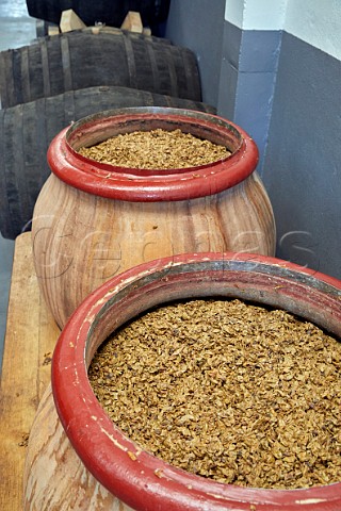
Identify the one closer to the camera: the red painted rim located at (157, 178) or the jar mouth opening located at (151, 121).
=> The red painted rim.
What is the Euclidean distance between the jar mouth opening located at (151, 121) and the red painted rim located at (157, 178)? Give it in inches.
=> 20.0 inches.
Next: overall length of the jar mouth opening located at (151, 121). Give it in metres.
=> 0.499 metres.
